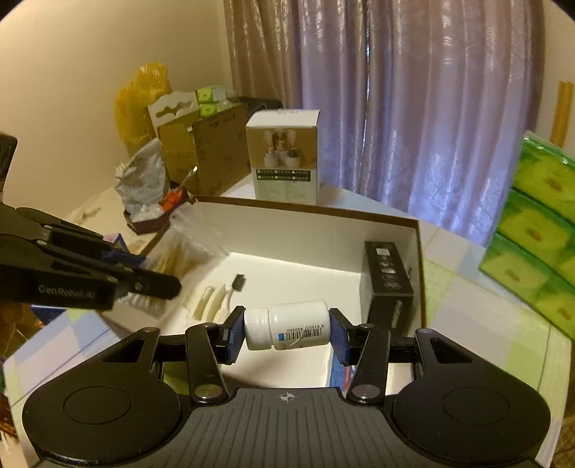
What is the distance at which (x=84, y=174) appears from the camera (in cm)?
125.8

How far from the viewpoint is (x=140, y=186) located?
1065 mm

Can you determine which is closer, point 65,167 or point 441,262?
point 441,262

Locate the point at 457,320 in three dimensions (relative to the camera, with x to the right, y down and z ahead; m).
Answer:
(0.253, 0.106, 0.331)

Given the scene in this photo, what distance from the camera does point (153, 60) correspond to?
3.980 feet

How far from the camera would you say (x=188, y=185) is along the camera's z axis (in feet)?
3.90

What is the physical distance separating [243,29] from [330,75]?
773mm

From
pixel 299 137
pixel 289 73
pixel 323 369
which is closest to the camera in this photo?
pixel 323 369

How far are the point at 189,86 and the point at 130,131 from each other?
21.62 inches

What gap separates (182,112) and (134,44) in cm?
60.0

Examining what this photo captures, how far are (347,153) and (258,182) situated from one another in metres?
1.07

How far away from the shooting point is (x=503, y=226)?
1.074 feet

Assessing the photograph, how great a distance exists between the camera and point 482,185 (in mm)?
1001

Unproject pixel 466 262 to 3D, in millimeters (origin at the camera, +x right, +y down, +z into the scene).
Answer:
(329, 24, 413)

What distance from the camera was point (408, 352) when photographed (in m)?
0.08

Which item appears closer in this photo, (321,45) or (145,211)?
(145,211)

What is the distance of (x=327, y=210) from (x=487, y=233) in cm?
119.9

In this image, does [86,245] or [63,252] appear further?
[86,245]

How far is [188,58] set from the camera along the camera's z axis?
54.11 inches

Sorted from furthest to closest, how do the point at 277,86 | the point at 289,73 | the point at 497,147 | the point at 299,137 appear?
the point at 277,86 > the point at 289,73 > the point at 497,147 > the point at 299,137

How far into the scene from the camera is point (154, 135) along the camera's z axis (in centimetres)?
121.8

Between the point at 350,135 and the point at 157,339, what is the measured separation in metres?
1.49

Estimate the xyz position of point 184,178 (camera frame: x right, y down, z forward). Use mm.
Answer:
(-493, -338, 1197)
